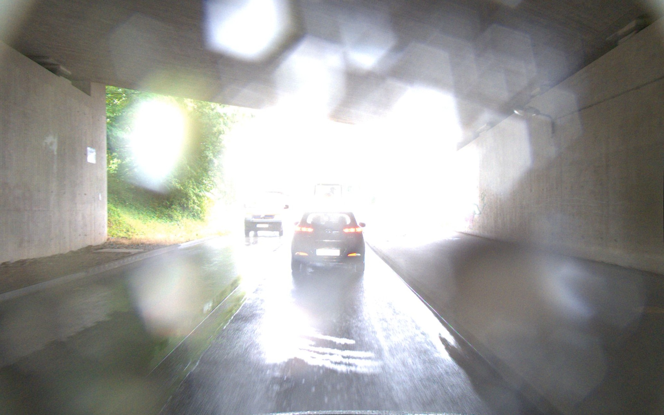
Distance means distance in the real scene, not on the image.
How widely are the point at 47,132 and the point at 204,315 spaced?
985cm

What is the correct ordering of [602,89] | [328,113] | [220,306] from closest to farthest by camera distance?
[220,306]
[602,89]
[328,113]

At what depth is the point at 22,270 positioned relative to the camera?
11690mm

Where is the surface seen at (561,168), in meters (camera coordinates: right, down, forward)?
(6.27, -0.93, 15.61)

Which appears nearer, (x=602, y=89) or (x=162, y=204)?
(x=602, y=89)

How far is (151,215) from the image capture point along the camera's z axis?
26.1 meters

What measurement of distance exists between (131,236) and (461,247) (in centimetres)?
1148

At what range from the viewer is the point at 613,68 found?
12.8m

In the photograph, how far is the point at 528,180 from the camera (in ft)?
59.3

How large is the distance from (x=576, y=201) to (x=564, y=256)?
145cm

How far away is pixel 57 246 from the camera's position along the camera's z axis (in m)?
15.4

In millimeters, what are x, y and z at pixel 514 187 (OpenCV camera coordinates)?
(6177, -552, 19489)

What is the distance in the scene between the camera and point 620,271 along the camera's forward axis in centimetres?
1123

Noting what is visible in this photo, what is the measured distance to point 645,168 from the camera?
11542 millimetres

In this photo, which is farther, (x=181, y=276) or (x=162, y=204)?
(x=162, y=204)

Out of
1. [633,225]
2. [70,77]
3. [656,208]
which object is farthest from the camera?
[70,77]

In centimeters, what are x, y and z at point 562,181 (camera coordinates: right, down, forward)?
(628, -61, 1560)

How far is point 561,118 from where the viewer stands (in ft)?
51.0

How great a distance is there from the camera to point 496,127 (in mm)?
21323

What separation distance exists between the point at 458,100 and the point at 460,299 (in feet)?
39.7

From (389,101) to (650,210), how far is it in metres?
10.2

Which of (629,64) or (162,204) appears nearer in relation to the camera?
(629,64)

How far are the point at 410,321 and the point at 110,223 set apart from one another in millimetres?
17879
